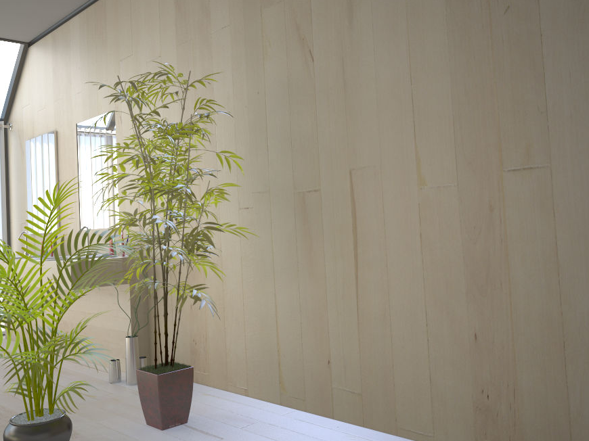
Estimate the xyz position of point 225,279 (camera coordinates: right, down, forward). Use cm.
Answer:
(-40, 34, 344)

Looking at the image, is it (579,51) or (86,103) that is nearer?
(579,51)

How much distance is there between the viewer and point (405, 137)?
2.53 metres

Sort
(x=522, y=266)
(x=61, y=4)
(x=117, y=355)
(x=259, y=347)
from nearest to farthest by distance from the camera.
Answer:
(x=522, y=266) → (x=259, y=347) → (x=117, y=355) → (x=61, y=4)

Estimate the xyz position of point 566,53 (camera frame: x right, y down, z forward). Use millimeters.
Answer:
(932, -574, 2052)

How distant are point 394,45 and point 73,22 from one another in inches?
129

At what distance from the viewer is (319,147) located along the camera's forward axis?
2.89 metres

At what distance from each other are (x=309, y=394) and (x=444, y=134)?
1436mm

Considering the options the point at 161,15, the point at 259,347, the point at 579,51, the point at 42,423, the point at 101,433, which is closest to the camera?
the point at 579,51

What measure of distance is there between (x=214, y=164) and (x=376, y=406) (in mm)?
1626

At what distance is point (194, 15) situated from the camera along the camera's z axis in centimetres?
359

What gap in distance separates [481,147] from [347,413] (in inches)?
53.8

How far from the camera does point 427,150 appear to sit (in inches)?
96.8

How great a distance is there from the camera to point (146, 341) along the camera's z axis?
13.2 ft

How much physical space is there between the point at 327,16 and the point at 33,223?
161cm

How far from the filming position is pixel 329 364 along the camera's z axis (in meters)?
2.89

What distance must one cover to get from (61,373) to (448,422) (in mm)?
2769

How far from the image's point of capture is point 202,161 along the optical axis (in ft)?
11.7

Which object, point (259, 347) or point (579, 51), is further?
point (259, 347)

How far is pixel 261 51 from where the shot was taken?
3.17 m

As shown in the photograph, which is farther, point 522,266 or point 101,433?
point 101,433

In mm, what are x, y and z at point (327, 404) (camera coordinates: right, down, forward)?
(156, 880, 2902)

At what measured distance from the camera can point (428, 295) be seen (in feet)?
8.13
